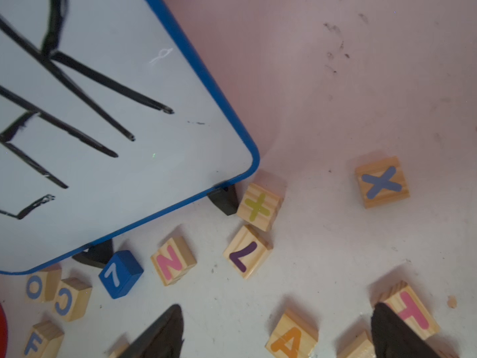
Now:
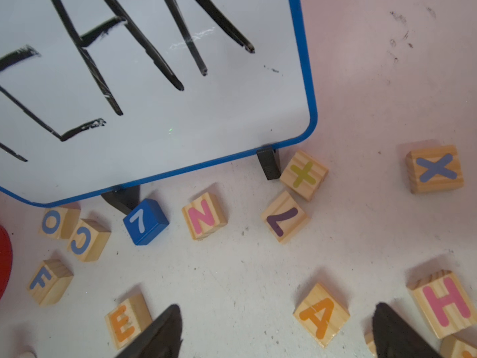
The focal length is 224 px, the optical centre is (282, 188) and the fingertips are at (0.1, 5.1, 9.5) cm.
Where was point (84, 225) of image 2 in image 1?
[64, 286]
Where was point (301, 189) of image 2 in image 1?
[257, 222]
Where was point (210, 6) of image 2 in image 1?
[115, 85]
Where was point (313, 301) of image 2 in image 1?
[281, 331]
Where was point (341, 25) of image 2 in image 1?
[278, 47]
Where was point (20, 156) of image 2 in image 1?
out of view
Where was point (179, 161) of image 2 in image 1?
[137, 212]
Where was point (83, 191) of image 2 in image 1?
[56, 255]
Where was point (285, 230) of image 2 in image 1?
[247, 265]
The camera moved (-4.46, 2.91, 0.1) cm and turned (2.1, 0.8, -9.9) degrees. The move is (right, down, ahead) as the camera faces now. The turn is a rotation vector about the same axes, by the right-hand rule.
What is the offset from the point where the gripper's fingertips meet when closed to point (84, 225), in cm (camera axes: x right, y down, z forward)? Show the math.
In image 1: (64, 286)
Lens distortion: small
Without the rotation = (64, 286) rotated by (-2.1, -0.8, 9.9) degrees = (40, 257)
Disparity in x = 40 - 84 = -44 px
Pixels from centre = 40 - 282 = -242 px
Depth = (focal length * move right - pixels from centre * move ahead) / disparity = (224 * (-4.46) - (-242) * 0.1) / (-44) = (-999.04 - (-24.2)) / (-44) = -974.84 / (-44) = 22.2 cm
Right of the camera: about -19.7 cm
Down from the camera: about 3.4 cm
From the fingertips = (right, down, depth) - fingertips = (-19.7, 3.4, 22.2) - (0.1, 5.1, 9.5) = (-19.8, -1.7, 12.7) cm
Between the fingers? no
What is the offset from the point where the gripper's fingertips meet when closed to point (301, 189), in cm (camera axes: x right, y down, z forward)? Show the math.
In image 1: (257, 222)
Lens distortion: small
Without the rotation = (257, 222) rotated by (-2.1, -0.8, 9.9) degrees = (247, 225)
Disparity in x = 247 - 301 = -54 px
Pixels from centre = 247 - 282 = -35 px
Depth = (focal length * move right - pixels from centre * move ahead) / disparity = (224 * (-4.46) - (-35) * 0.1) / (-54) = (-999.04 - (-3.5)) / (-54) = -995.54 / (-54) = 18.4 cm
Right of the camera = (x - centre x) * depth / focal length = (301 - 282) * 18.4 / 224 = 1.6 cm
Down from the camera = (y - centre y) * depth / focal length = (189 - 188) * 18.4 / 224 = 0.1 cm
From the fingertips = (right, down, depth) - fingertips = (1.6, 0.1, 18.4) - (0.1, 5.1, 9.5) = (1.5, -5.0, 8.9) cm
Between the fingers? no
